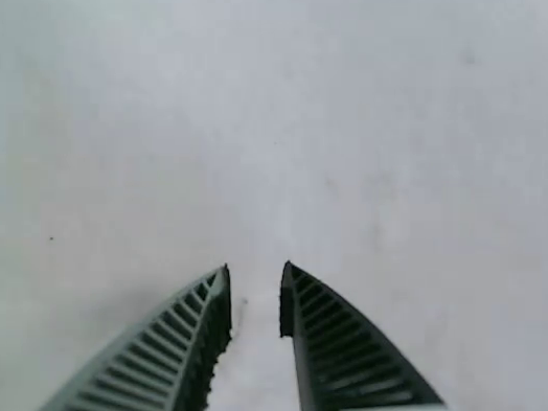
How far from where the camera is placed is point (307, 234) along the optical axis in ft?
0.547

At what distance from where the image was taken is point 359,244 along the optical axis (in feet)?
0.550

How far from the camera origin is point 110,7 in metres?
0.172

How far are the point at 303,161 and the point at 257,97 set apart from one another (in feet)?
0.095

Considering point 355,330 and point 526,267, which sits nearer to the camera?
point 355,330

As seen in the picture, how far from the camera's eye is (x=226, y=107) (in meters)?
0.170

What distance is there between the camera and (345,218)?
16.9 centimetres

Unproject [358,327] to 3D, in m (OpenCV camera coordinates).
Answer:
(0.018, 0.026, 0.102)

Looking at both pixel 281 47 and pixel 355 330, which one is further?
pixel 281 47

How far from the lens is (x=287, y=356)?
159 mm

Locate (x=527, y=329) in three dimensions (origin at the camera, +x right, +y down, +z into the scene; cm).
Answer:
(8.7, 4.3, 16.8)

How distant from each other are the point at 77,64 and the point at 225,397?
0.127 meters

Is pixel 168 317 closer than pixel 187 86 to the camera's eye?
Yes

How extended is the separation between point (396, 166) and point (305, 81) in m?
0.046

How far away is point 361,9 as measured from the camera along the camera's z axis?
178 mm

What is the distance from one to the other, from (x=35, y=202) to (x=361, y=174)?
114 millimetres

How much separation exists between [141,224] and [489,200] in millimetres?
124

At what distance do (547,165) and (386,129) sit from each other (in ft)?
0.195

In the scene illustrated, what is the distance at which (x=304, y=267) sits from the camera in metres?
0.165

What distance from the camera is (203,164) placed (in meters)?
0.167

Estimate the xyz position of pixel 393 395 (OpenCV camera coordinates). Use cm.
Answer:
(2.1, 3.3, 8.5)
